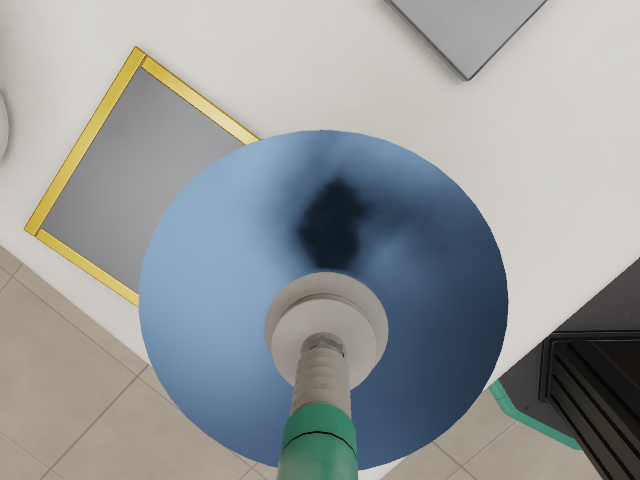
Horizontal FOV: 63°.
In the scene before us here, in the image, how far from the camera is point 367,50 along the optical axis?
283 millimetres

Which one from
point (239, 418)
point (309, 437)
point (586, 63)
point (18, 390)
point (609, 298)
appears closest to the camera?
point (309, 437)

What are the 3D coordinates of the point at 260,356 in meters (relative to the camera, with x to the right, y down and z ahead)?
(-0.021, 0.042, 0.189)

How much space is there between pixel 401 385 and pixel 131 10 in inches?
9.41

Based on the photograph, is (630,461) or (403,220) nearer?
(403,220)

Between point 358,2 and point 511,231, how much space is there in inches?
6.07

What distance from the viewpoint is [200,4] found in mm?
281

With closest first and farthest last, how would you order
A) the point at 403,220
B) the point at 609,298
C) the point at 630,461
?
1. the point at 403,220
2. the point at 630,461
3. the point at 609,298

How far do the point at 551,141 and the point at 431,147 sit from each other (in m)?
0.066

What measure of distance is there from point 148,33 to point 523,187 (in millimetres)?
226

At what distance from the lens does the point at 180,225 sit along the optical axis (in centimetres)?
17.7

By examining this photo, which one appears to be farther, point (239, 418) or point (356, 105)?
point (356, 105)

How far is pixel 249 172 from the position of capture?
0.171m

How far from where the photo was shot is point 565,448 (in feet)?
3.952

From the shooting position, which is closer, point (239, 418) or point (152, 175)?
point (239, 418)

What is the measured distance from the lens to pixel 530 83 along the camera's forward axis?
0.285m

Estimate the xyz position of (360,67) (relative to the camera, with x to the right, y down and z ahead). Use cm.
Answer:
(2.2, -9.4, 28.6)

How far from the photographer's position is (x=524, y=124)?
29.0 cm

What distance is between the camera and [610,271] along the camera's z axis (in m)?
0.312

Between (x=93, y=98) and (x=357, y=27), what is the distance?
153 millimetres

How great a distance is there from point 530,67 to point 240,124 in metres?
0.161

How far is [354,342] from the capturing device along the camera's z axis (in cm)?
17.0

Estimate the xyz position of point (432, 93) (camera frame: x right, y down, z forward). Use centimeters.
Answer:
(6.2, -8.0, 28.8)
